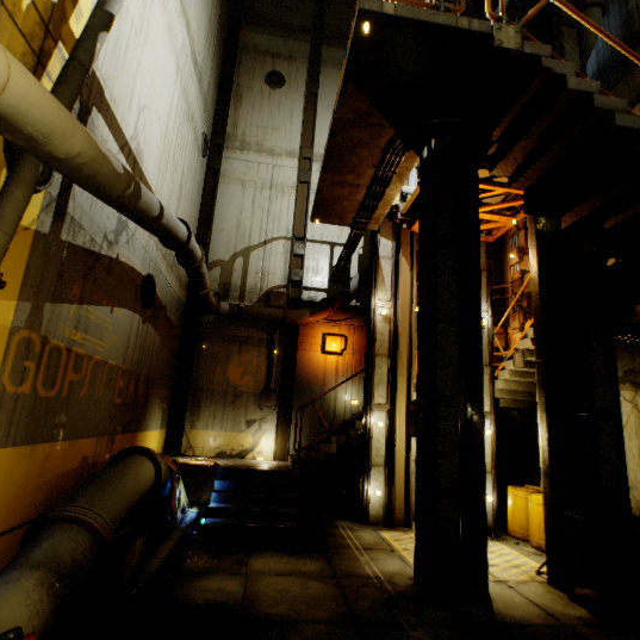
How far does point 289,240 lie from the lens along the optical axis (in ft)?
46.6

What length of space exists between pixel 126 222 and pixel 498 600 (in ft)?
30.5

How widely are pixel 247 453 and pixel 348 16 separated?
1860cm

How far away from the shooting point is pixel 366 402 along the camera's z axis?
1055 centimetres

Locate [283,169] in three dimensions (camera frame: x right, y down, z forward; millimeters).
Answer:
(-1434, -5743, 14900)

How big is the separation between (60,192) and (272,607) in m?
6.38

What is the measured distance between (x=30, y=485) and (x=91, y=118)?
5.40 metres

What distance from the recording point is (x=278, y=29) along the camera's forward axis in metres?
16.5

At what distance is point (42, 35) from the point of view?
466 cm

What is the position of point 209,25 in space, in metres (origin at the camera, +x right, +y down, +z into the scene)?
(-3.63, -9.58, 12.84)

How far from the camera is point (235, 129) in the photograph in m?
15.1

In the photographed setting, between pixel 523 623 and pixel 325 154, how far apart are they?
29.1ft

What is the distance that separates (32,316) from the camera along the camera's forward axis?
4.85 meters

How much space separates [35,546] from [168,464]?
3.91 m

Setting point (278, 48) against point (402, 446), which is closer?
point (402, 446)

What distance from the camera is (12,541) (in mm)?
4748

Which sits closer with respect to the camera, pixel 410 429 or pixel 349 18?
pixel 410 429

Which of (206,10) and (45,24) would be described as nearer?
(45,24)

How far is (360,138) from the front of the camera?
792 centimetres

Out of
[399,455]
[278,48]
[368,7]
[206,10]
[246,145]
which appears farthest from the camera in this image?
[278,48]

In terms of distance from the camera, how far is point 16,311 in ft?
14.9

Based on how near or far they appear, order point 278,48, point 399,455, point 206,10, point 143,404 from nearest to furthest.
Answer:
1. point 143,404
2. point 399,455
3. point 206,10
4. point 278,48

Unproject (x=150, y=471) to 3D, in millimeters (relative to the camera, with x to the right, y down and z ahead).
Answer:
(-2869, 2567, 6323)
